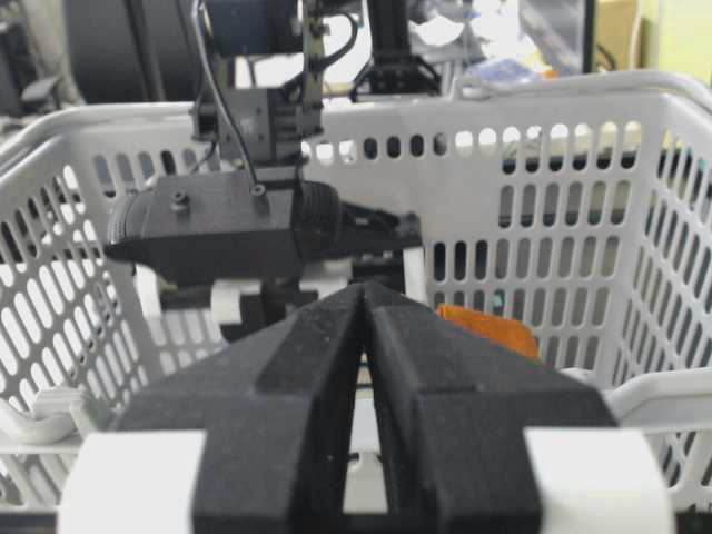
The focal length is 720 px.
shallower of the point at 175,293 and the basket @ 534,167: the point at 175,293
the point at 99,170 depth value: 44.8cm
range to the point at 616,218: 46.1cm
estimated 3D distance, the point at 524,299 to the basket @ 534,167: 10.6cm
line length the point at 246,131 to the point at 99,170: 16.3cm
